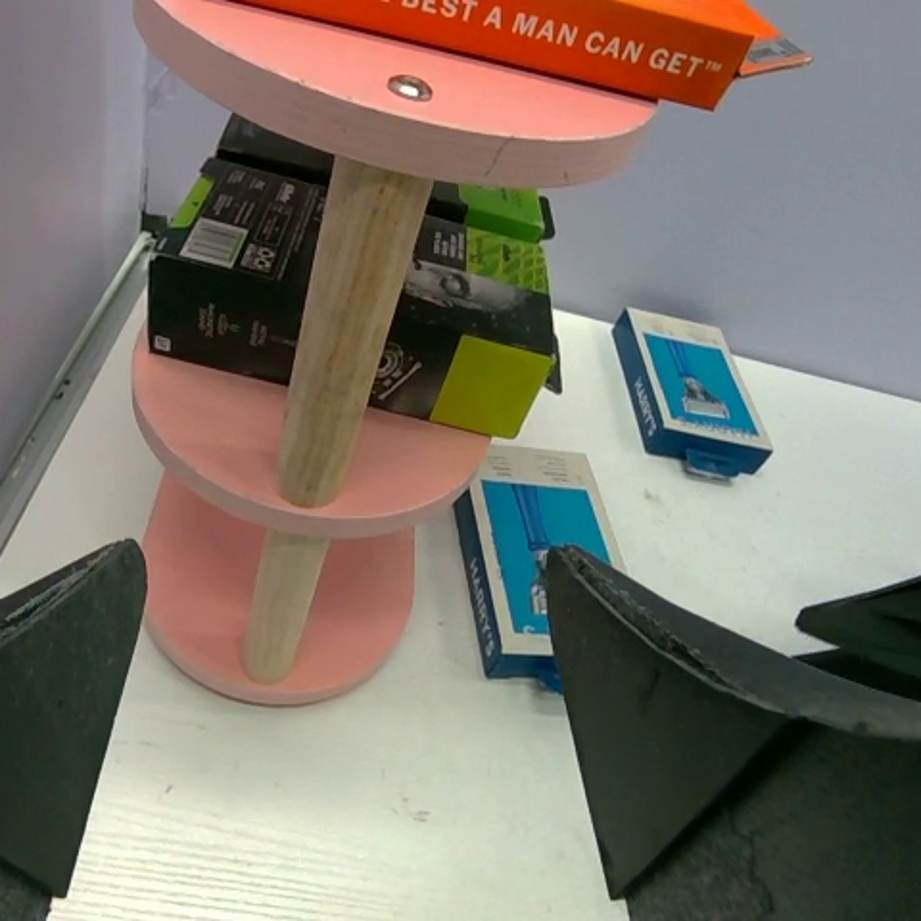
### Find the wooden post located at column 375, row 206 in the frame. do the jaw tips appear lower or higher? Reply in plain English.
In the frame, the jaw tips appear lower than the wooden post located at column 375, row 206.

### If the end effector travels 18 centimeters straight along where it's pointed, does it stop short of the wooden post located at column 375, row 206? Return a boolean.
False

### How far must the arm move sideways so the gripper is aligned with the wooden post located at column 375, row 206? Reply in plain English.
Close to 0.4 centimeters right.

